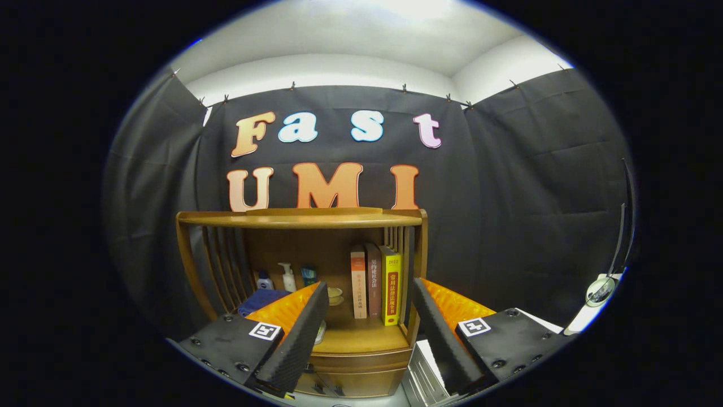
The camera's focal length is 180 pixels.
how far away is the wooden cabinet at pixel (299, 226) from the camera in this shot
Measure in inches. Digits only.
12.2
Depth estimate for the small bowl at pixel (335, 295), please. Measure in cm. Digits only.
59.4
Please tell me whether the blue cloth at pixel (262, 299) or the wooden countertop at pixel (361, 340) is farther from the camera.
blue cloth
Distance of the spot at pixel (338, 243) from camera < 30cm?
No.
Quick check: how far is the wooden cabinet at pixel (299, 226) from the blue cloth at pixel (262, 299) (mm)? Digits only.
424
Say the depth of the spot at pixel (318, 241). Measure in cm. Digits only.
66.4
